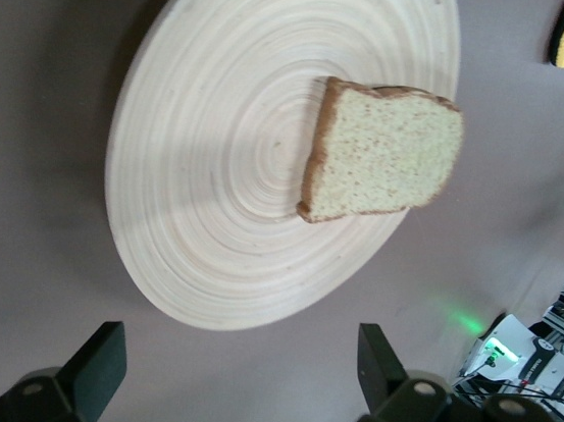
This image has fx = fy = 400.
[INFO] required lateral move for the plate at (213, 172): Left
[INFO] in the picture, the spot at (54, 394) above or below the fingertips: Below
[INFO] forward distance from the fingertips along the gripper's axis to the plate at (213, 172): 4.3 inches
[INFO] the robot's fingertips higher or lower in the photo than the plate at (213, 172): Lower
